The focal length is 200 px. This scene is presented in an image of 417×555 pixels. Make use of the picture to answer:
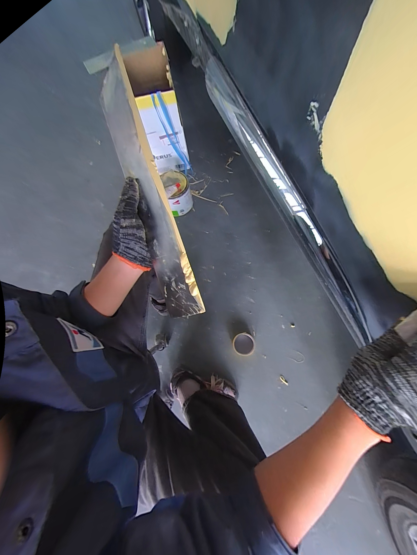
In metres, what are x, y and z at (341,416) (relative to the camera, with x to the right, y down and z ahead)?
(0.176, 0.183, 0.259)

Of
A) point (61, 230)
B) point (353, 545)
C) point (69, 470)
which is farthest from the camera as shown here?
point (61, 230)

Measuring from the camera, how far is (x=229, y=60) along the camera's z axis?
0.51 meters

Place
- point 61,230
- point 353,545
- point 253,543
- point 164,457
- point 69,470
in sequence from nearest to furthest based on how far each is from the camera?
point 69,470 → point 253,543 → point 164,457 → point 353,545 → point 61,230

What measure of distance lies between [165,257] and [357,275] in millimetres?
335

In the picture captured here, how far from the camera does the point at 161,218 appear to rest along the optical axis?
283mm

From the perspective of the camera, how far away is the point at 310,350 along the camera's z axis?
2.509 ft

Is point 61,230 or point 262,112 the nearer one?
point 262,112

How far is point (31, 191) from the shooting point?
3.754 feet

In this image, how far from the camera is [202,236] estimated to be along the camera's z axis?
37.79 inches

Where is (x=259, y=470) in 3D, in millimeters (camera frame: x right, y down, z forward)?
(74, 282, 287)

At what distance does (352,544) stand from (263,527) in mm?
745

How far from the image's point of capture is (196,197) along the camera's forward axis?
41.08 inches

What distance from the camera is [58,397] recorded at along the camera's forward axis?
19.7 centimetres

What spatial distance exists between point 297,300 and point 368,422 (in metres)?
0.63

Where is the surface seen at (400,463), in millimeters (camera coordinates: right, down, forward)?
(474, 461, 486)

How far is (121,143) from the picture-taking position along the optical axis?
0.32 meters

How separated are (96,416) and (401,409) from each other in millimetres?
360

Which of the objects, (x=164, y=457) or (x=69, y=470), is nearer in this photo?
(x=69, y=470)

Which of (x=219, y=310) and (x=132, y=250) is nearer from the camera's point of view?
(x=132, y=250)

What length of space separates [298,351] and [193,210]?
0.81 metres

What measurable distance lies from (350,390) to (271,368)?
55.8 cm

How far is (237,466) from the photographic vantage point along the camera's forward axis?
0.41 m
